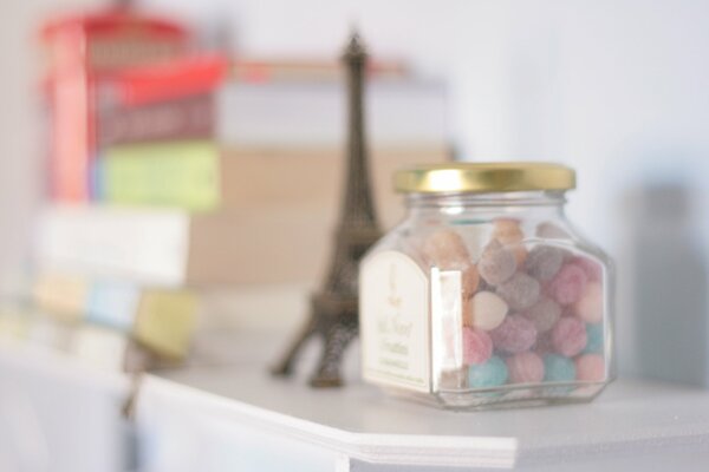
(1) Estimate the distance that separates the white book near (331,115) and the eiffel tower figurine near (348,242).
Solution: approximately 13.7 cm
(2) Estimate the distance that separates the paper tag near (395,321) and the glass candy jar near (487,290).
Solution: approximately 4.4 cm
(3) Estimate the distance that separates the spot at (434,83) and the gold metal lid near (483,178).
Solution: approximately 20.6 cm
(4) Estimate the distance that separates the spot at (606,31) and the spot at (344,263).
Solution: approximately 14.0 cm
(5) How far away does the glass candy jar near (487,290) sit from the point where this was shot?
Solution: approximately 68.3 cm
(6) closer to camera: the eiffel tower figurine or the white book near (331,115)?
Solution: the eiffel tower figurine
